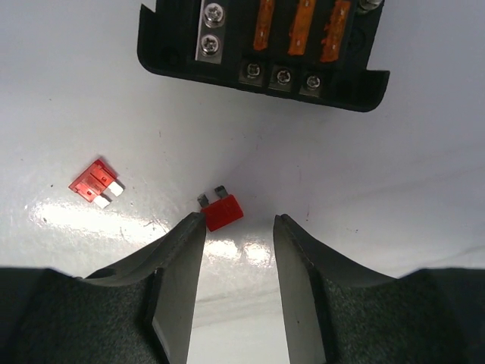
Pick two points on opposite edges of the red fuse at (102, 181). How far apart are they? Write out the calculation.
Real size ≈ 1.9 cm
Edge pixels: (86, 199), (113, 171)
Apparent size = √((113 − 86)² + (199 − 171)²) = 39 px
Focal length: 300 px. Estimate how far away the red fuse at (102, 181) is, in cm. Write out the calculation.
Distance from the camera = focal length × real size / apparent size = 300 × 1.9 / 39 = 14.6 cm
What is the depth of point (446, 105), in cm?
14.5
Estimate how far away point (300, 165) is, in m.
0.149
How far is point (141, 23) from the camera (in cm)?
9.6
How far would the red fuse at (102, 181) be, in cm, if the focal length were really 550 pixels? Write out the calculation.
Distance from the camera = focal length × real size / apparent size = 550 × 1.9 / 39 = 26.8 cm
